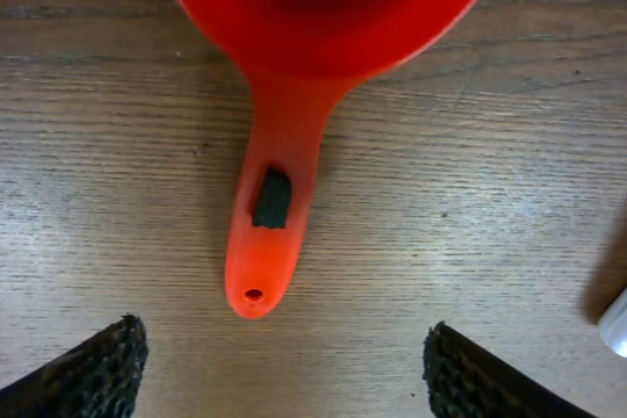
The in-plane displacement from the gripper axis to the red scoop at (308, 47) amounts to 0.004m to the right and 0.068m up.
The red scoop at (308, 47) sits 0.069m from the gripper's fingertips.
